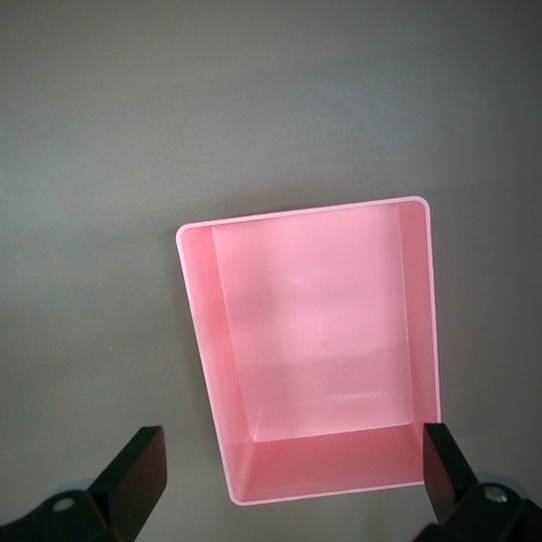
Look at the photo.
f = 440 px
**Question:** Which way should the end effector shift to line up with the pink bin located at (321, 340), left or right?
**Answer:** Right.

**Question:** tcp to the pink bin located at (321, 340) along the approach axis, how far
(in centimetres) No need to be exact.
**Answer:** Approx. 38 cm.

